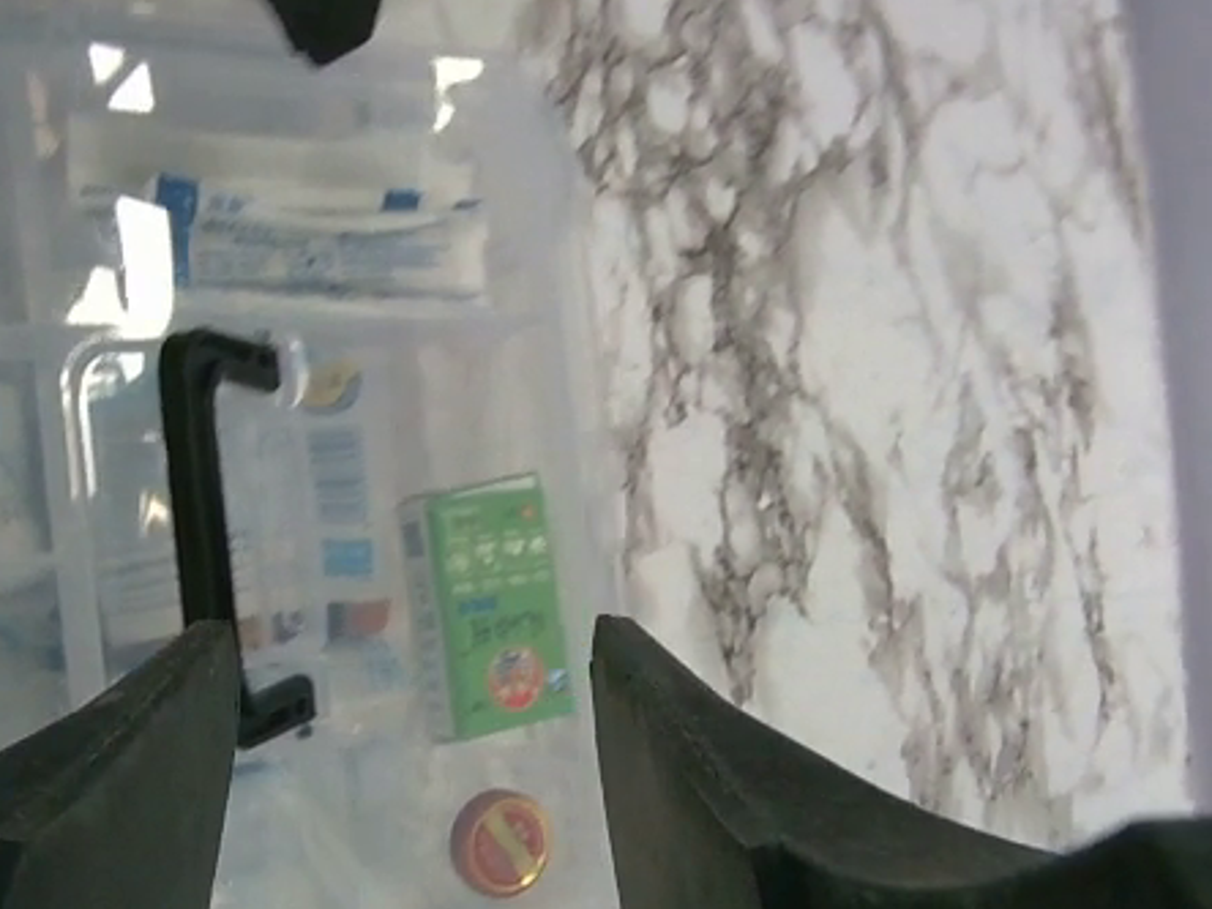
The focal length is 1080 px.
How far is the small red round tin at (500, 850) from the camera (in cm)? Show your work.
True size ≈ 2.4 cm
Endpoints: (500, 790), (500, 896)
Size in pixels = 896 - 790 = 106 px
Distance from the camera = focal length × true size / size in pixels = 1080 × 2.4 / 106 = 24.5 cm
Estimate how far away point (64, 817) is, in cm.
8.1
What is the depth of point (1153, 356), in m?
0.60
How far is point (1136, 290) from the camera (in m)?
0.60
